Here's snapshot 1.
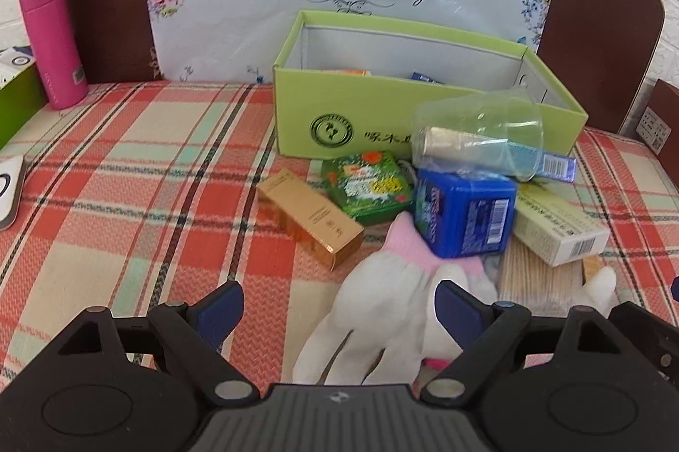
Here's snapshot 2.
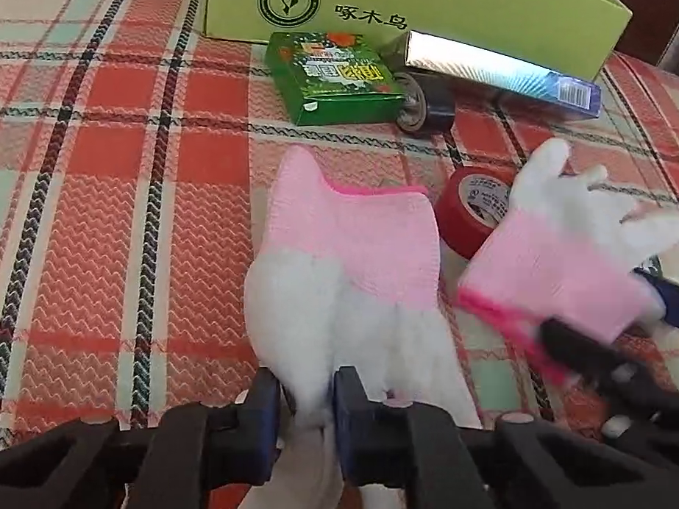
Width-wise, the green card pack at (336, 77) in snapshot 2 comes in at 7 centimetres.
